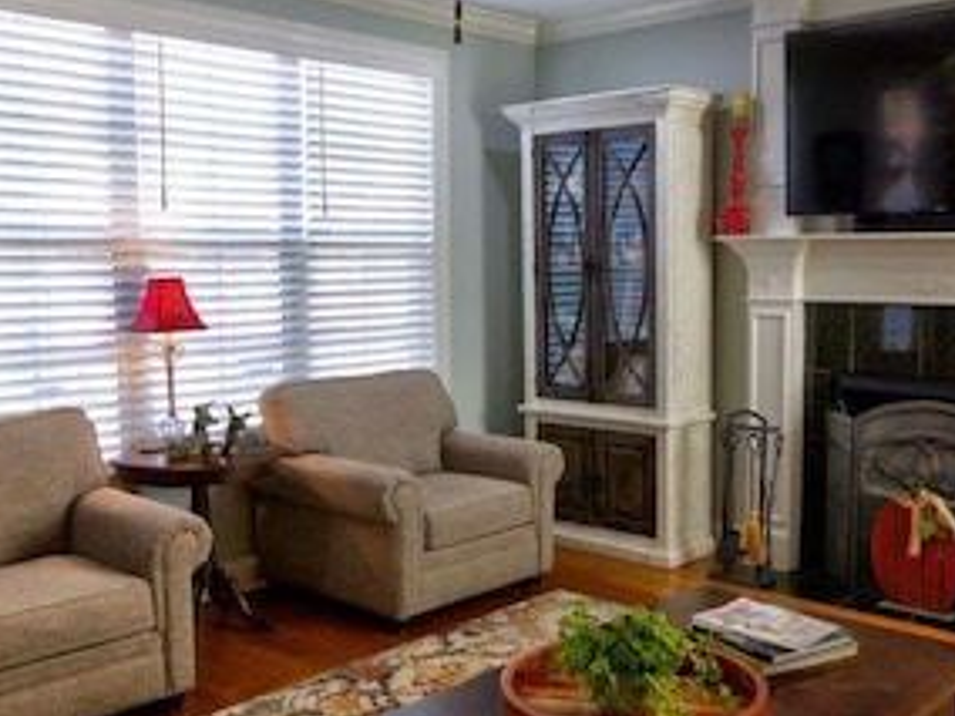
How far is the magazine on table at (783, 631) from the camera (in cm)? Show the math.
Edge pixels: (694, 613), (844, 659)
Actual size ~ 35.9 cm
Apparent size = sqrt((844 - 694)**2 + (659 - 613)**2) = 157 px
Focal length ~ 1110 px
Depth = focal length * actual size / apparent size = 1110 * 35.9 / 157 = 253.8 cm
